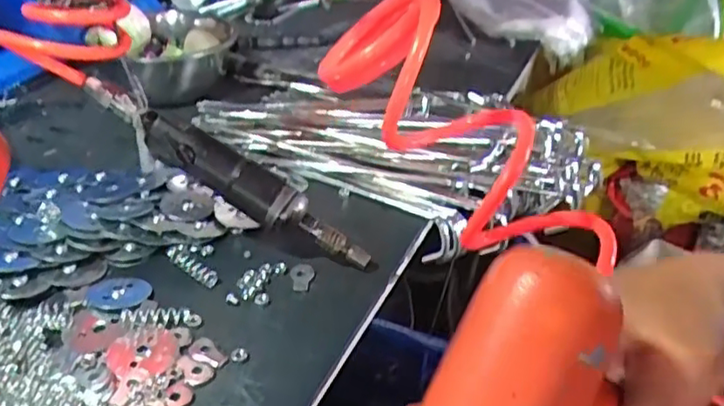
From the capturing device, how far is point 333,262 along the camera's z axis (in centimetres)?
51.8

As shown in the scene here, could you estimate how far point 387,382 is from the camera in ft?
2.477

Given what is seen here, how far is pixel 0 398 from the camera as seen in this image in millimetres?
372

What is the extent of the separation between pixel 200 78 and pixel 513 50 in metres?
0.573

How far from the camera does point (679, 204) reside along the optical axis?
998 mm

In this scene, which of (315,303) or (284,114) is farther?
(284,114)

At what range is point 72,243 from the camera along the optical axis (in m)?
0.514

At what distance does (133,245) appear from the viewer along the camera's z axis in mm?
529

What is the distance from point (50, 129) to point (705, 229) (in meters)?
0.984

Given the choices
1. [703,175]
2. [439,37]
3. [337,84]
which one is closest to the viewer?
[337,84]

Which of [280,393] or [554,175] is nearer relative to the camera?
[280,393]

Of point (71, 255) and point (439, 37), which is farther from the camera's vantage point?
point (439, 37)

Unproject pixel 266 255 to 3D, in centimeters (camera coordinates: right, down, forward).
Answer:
(-7.9, 4.4, 52.6)

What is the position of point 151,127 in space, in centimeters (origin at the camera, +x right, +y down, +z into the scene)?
(-16.8, -6.0, 50.7)

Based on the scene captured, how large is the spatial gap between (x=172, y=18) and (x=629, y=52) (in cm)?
74.3

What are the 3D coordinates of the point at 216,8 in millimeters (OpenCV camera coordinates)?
(-258, -346, 1128)

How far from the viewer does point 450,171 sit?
635 millimetres

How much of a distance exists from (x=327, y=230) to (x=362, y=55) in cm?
18.9

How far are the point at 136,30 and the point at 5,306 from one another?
1.679 ft

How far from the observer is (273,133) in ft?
2.224

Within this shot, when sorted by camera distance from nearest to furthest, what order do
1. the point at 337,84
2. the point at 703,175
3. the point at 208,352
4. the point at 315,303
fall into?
the point at 337,84 < the point at 208,352 < the point at 315,303 < the point at 703,175

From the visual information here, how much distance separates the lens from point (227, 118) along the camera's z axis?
69.3 cm
